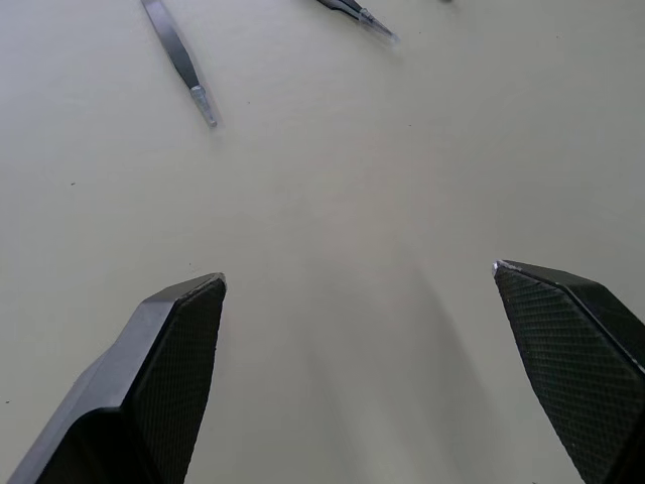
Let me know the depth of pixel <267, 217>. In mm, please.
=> About 162 mm.
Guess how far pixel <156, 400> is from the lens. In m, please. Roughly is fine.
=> About 0.06 m.
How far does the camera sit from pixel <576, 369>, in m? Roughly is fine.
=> About 0.07 m.
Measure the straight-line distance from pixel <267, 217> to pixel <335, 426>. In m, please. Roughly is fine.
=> About 0.08 m.
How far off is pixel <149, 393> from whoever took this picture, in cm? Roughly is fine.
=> About 6 cm.
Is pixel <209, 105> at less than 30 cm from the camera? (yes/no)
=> Yes.
